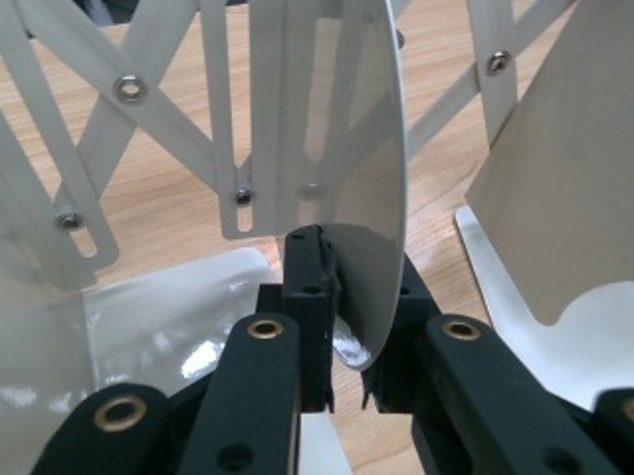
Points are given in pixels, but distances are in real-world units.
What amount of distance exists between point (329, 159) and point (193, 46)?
0.273 metres

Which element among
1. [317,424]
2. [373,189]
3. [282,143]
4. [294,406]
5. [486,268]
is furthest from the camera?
[486,268]

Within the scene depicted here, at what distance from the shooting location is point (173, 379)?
17.0 centimetres

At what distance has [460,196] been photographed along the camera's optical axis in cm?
25.3

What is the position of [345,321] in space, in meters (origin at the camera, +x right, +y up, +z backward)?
(0.006, -0.018, -0.092)

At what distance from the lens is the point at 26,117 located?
24.8 centimetres

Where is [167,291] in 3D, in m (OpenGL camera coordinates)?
(-0.068, -0.025, -0.192)

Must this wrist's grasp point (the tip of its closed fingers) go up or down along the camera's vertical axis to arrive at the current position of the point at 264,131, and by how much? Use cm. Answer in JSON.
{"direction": "up", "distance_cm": 3.8}

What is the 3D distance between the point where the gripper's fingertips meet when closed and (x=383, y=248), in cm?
3.7

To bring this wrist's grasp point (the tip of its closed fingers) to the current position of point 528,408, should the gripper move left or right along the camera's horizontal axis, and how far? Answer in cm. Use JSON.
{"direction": "right", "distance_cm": 2.2}

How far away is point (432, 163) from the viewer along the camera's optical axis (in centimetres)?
26.8

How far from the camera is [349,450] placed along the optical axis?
165 mm

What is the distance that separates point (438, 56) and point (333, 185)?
0.301 m

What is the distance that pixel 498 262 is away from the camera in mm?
229

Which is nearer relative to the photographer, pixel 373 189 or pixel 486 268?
pixel 373 189

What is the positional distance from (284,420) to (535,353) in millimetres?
182

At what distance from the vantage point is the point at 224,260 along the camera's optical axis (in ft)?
0.679

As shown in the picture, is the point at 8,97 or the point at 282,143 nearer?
the point at 282,143

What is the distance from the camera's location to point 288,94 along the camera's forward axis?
0.108 meters

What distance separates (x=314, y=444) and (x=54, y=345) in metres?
0.105

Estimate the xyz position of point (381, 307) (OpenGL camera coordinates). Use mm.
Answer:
(11, -13, -78)

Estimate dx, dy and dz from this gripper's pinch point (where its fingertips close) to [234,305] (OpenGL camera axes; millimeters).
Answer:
(-42, -24, -79)

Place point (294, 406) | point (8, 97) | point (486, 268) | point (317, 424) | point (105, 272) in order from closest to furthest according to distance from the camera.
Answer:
point (294, 406)
point (317, 424)
point (105, 272)
point (486, 268)
point (8, 97)

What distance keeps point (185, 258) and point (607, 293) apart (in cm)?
21.2

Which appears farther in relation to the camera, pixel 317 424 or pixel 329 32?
pixel 317 424

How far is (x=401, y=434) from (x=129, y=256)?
145mm

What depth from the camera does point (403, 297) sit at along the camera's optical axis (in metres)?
0.078
